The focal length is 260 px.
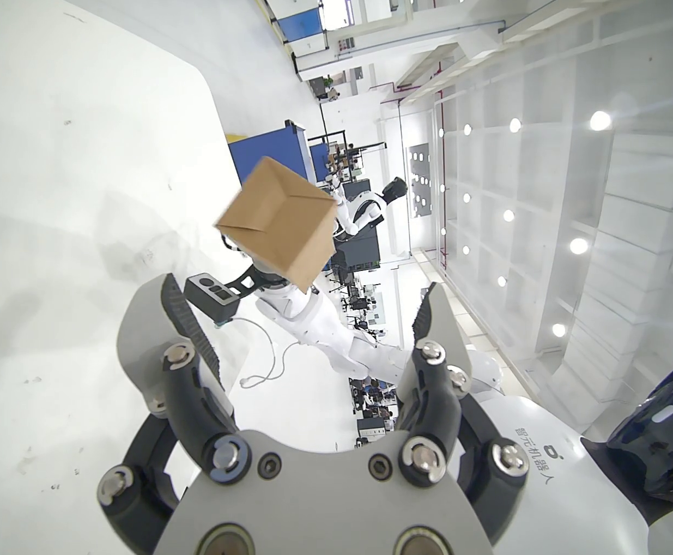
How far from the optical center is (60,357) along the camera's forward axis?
0.21 metres

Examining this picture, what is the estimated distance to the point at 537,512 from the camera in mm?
281

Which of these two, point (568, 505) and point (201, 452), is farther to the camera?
point (568, 505)

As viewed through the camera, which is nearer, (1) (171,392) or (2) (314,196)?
(1) (171,392)

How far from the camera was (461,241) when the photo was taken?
691.8 cm

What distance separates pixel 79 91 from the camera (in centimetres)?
26.6

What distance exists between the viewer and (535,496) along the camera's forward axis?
293mm

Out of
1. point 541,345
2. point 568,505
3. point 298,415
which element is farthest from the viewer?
point 541,345

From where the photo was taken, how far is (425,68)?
653.1 centimetres

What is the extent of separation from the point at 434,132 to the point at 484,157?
73.46 inches

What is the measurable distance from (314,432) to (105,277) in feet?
12.44

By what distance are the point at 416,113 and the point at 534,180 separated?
3684mm

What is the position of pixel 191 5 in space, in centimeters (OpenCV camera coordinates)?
(-122.0, -229.7, 201.1)

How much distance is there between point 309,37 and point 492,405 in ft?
22.28

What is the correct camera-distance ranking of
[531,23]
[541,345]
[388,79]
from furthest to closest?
1. [388,79]
2. [541,345]
3. [531,23]

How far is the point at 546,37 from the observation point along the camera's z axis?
3.64 m

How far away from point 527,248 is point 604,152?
6.030 ft

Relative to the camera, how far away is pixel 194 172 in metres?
0.48

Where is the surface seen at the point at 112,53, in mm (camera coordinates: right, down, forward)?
(-306, -309, 319)

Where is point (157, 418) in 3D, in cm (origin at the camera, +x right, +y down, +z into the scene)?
(-5.7, 4.5, 7.7)

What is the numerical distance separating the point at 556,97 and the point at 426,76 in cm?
391.5

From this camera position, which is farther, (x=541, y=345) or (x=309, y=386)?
(x=541, y=345)

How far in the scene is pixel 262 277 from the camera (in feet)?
1.27
